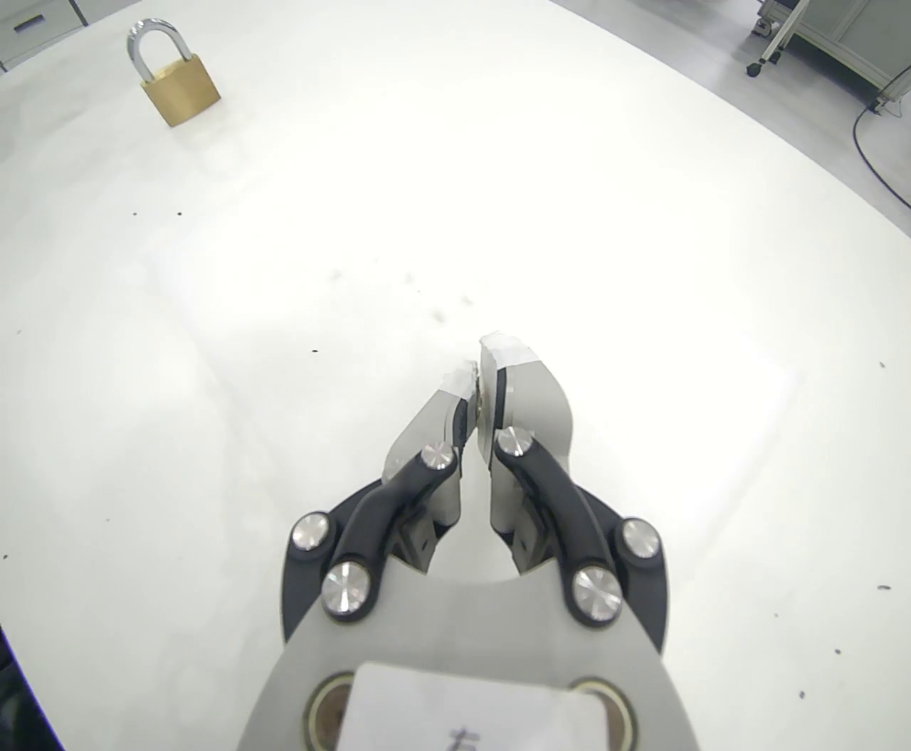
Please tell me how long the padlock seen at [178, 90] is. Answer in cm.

6.5

